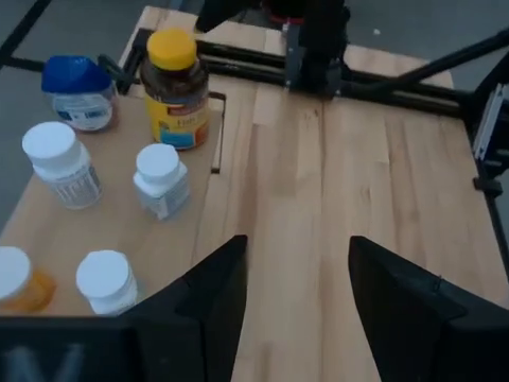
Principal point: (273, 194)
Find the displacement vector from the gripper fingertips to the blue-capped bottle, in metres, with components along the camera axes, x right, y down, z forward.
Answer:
(-0.220, -0.133, 0.257)
